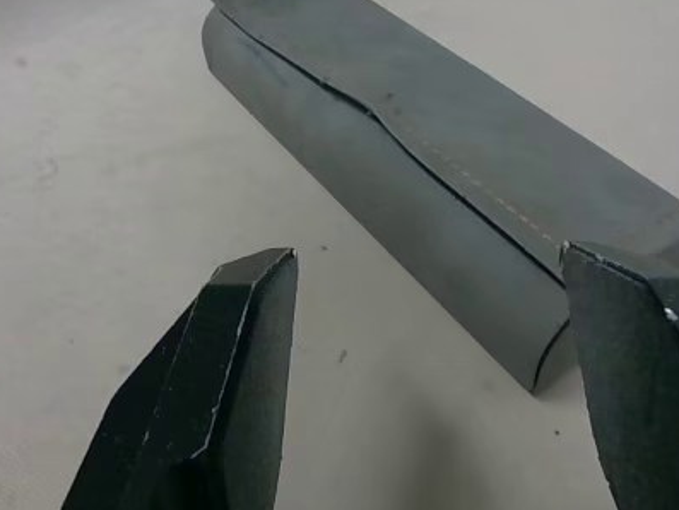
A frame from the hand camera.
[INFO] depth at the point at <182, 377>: 6.8 cm.
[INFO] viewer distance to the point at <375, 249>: 15.3 cm.
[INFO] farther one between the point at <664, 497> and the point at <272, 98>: The point at <272, 98>.
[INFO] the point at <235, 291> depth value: 7.8 cm.
